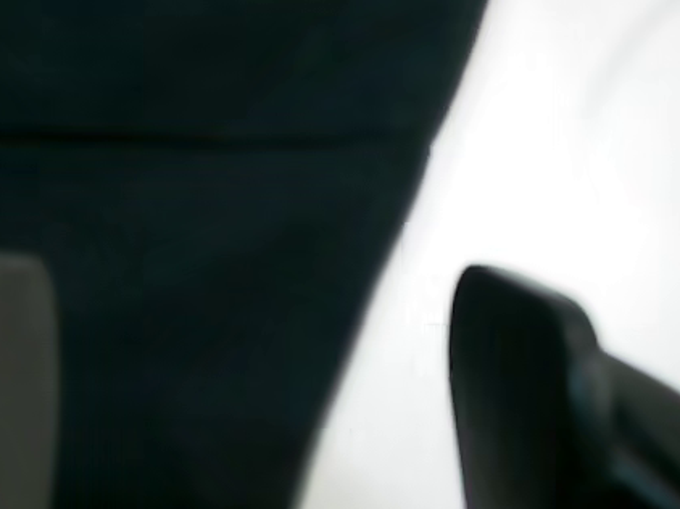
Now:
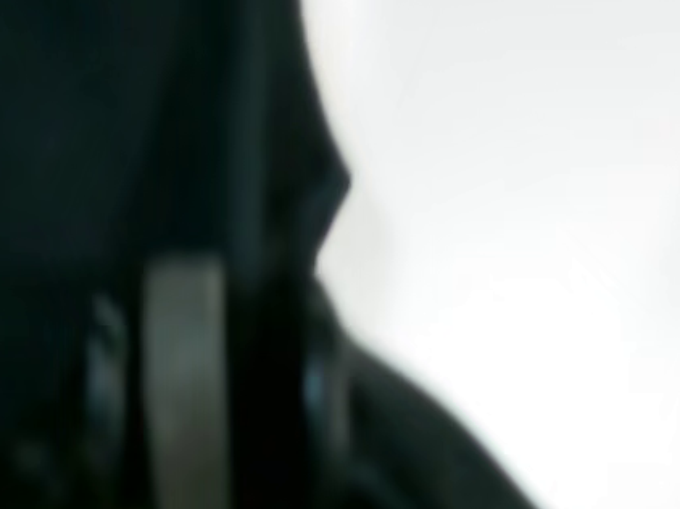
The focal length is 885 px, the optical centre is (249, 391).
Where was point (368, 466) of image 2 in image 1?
on the gripper
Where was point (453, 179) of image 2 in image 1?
out of view
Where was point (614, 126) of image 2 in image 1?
out of view
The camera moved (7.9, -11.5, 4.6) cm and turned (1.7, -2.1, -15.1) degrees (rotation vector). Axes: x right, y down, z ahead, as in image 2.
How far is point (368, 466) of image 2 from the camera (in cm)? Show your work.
Match in image 1: it moves with the camera, so can't triangulate
Depth ≈ 8.2 cm
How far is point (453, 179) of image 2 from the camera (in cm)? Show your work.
Match in image 1: out of view, so can't triangulate
Depth ≈ 13.1 cm
